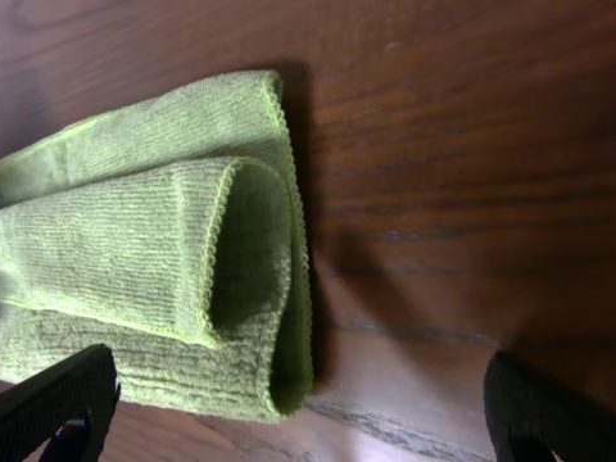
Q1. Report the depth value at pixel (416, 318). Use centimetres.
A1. Roughly 11.4 cm.

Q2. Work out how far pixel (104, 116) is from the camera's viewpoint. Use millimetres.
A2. Roughly 200 mm.

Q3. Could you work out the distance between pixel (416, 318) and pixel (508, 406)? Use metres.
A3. Roughly 0.032 m.

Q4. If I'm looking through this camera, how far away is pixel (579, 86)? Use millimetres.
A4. Roughly 97 mm.

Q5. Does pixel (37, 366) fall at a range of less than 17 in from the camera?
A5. Yes.

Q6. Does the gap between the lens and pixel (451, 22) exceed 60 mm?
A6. Yes.

